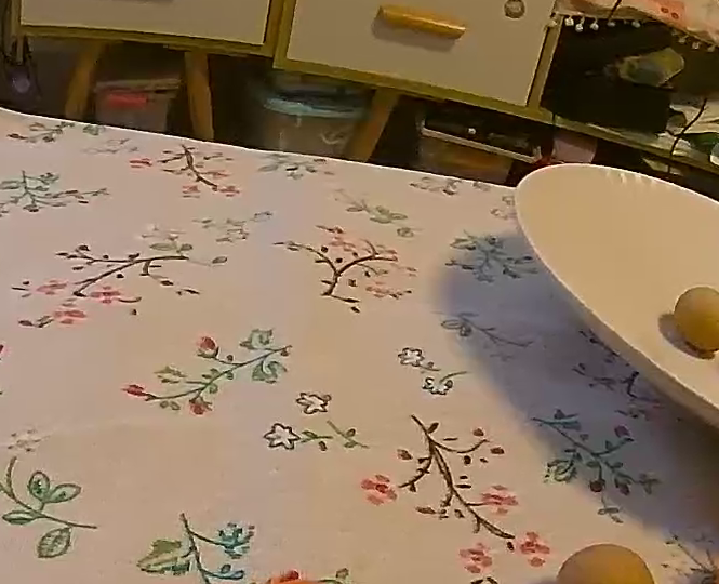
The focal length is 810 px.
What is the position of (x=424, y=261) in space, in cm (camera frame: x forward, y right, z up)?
(32.5, 2.6, 1.3)

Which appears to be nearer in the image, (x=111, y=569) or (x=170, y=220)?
(x=111, y=569)

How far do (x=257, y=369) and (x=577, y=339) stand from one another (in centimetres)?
12.4

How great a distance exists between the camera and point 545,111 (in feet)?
3.829

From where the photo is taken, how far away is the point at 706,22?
1.104 metres

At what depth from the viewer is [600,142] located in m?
1.240

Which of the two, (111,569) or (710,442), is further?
(710,442)

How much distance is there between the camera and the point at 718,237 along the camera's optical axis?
14.18 inches

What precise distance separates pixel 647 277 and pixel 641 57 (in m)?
0.896

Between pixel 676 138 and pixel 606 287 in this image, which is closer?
pixel 606 287

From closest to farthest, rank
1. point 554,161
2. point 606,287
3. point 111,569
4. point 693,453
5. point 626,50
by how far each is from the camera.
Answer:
1. point 111,569
2. point 693,453
3. point 606,287
4. point 626,50
5. point 554,161

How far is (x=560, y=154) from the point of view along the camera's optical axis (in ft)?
4.004

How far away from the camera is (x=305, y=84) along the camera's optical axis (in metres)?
1.186

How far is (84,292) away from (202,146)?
0.154 meters

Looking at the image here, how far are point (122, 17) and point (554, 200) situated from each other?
0.921m

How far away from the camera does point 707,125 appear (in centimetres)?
117.9

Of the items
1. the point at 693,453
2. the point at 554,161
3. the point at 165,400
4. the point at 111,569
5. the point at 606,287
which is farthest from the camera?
the point at 554,161

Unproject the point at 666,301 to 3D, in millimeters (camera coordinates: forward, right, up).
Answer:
(331, 132, 0)

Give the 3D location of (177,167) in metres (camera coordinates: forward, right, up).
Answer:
(0.361, -0.081, 0.059)

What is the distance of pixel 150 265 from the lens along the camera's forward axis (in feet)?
0.910

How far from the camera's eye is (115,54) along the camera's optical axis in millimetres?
1139

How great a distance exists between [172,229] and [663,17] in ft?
3.314

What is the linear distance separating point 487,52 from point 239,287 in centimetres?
93.8
